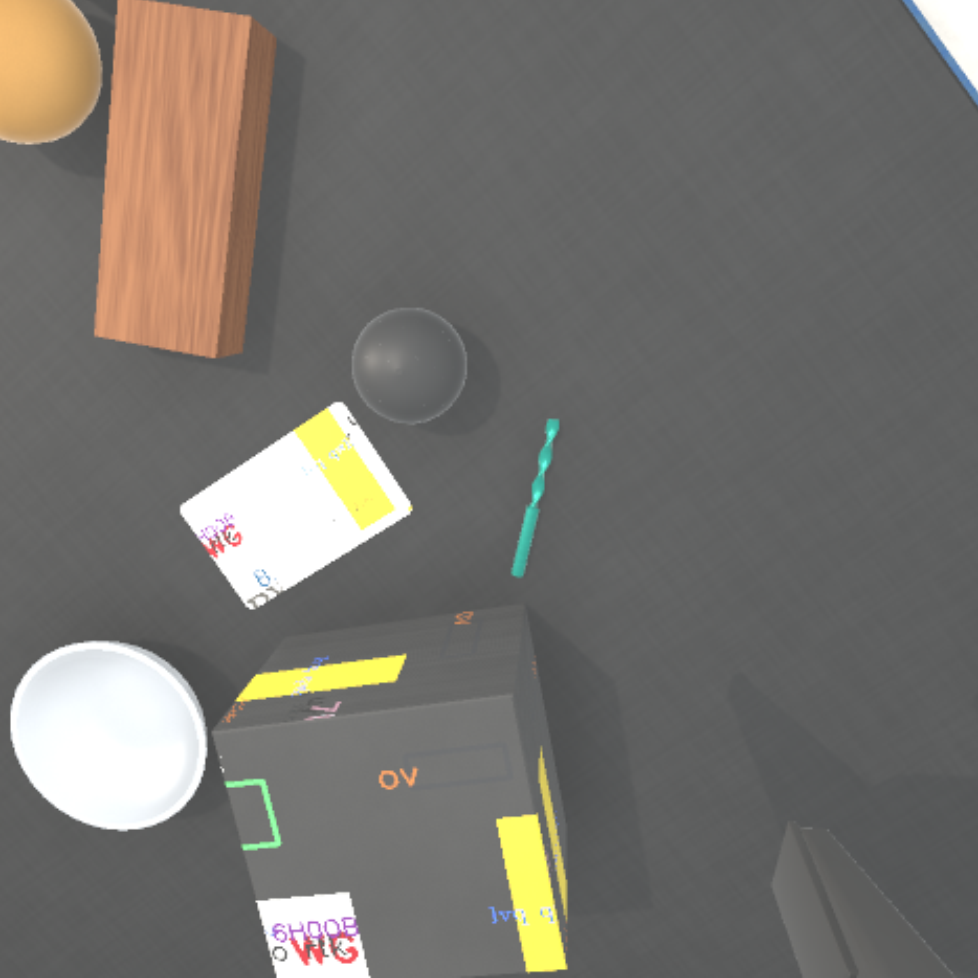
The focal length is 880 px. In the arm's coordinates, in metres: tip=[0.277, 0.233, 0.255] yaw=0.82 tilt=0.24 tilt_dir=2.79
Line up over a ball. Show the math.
Ball: pixel (409, 365)
Where the gripper would land: (515, 420)
Gap right in the image ≈ -0.035 m
Gap up in the image ≈ 0.025 m
Image right, in the arm's axes = (cos(yaw), sin(yaw)) = (cos(0.82), sin(0.82)) = (0.682, 0.731)
Image up, in the arm's axes = (-sin(yaw), cos(yaw)) = (-0.731, 0.682)
Move = gap right × image right + gap up × image up = -0.035 × (0.682, 0.731) + 0.025 × (-0.731, 0.682) = (-0.042, -0.009) m
Target = tip + move = (0.277, 0.233) + (-0.042, -0.009) = (0.235, 0.224) m
Length of the move = √((-0.042)² + (-0.009)²) = 0.043 m
Lined up before moving (within 0.02 m)? 0.043 ≥ 0.02, so no
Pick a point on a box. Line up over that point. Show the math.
Box: pixel (403, 801)
Where the gripper would land: (515, 420)
Gap right in the image ≈ -0.027 m
Gap up in the image ≈ -0.117 m
Image right, in the arm's axes = (cos(yaw), sin(yaw)) = (cos(0.82), sin(0.82)) = (0.682, 0.731)
Image up, in the arm's axes = (-sin(yaw), cos(yaw)) = (-0.731, 0.682)
Move = gap right × image right + gap up × image up = -0.027 × (0.682, 0.731) + (-0.117) × (-0.731, 0.682) = (0.067, -0.100) m
Target = tip + move = (0.277, 0.233) + (0.067, -0.100) = (0.344, 0.133) m
Length of the move = √(0.067² + (-0.100)²) = 0.120 m
Lined up before moving (within 0.02 m)? 0.120 ≥ 0.02, so no
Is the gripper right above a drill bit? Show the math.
Drill bit: pixel (532, 507)
Where the gripper would land: (515, 420)
Gap right in the image ≈ 0.009 m
Gap up in the image ≈ -0.034 m
Image right, in the arm's axes = (cos(yaw), sin(yaw)) = (cos(0.82), sin(0.82)) = (0.682, 0.731)
Image up, in the arm's axes = (-sin(yaw), cos(yaw)) = (-0.731, 0.682)
Move = gap right × image right + gap up × image up = 0.009 × (0.682, 0.731) + (-0.034) × (-0.731, 0.682) = (0.031, -0.017) m
Target = tip + move = (0.277, 0.233) + (0.031, -0.017) = (0.308, 0.216) m
Length of the move = √(0.031² + (-0.017)²) = 0.035 m
Lined up (within 0.02 m)? 0.035 ≥ 0.02, so no
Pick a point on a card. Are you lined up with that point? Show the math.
Card: pixel (296, 505)
Where the gripper would land: (515, 420)
Gap right in the image ≈ -0.088 m
Gap up in the image ≈ -0.040 m
Image right, in the arm's axes = (cos(yaw), sin(yaw)) = (cos(0.82), sin(0.82)) = (0.682, 0.731)
Image up, in the arm's axes = (-sin(yaw), cos(yaw)) = (-0.731, 0.682)
Move = gap right × image right + gap up × image up = -0.088 × (0.682, 0.731) + (-0.040) × (-0.731, 0.682) = (-0.031, -0.092) m
Target = tip + move = (0.277, 0.233) + (-0.031, -0.092) = (0.246, 0.141) m
Length of the move = √((-0.031)² + (-0.092)²) = 0.097 m
Lined up (within 0.02 m)? 0.097 ≥ 0.02, so no
